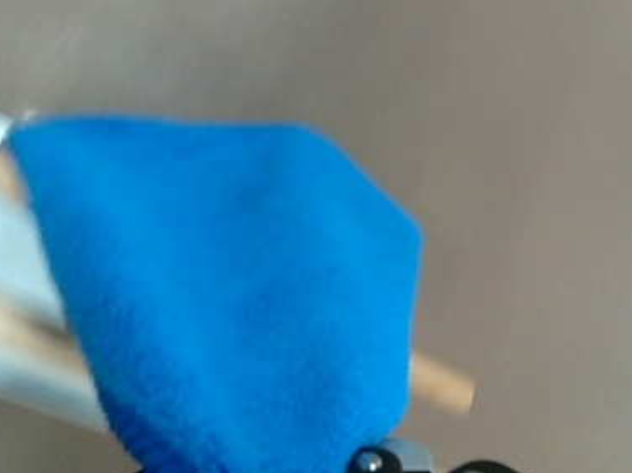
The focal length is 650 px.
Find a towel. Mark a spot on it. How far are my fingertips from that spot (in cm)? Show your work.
Where the fingertips would meet: pixel (340, 412), depth: about 16.4 cm
Towel: pixel (233, 268), depth: about 16.3 cm
Ahead = object depth - fingertip depth = 16.3 - 16.4 = -0.1 cm
Right of the fingertips: about -2.7 cm
Down from the fingertips: about -3.7 cm
Straight-line distance = sqrt(ahead^2 + right^2 + down^2) = sqrt((-0.1)^2 + (-2.7)^2 + (-3.7)^2) = 4.6 cm
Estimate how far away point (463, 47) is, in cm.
44.7
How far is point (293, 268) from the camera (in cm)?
16.9
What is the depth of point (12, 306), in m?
0.187
